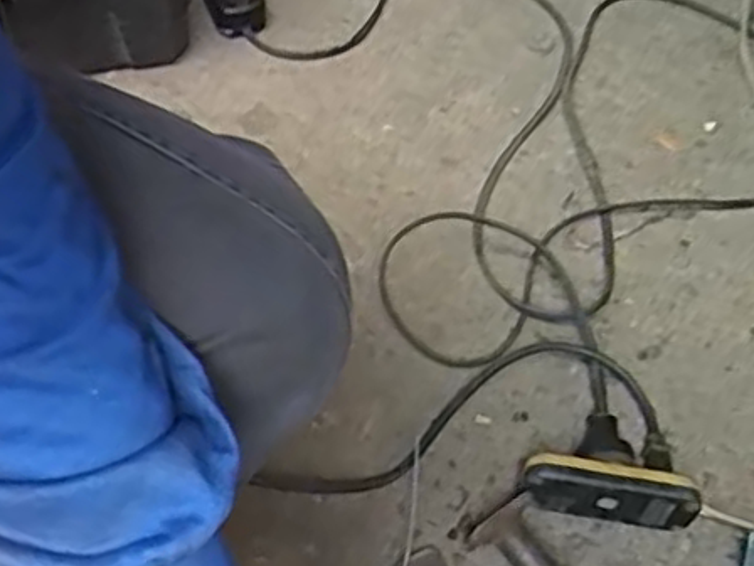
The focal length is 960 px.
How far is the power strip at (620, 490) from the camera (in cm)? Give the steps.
Endpoints: (519, 477), (702, 506)
True size ≈ 12.2 cm
Apparent size = √((702 - 519)² + (506 - 477)²) = 185 px
Distance = focal length · true size / apparent size = 960 · 12.2 / 185 = 63.3 cm
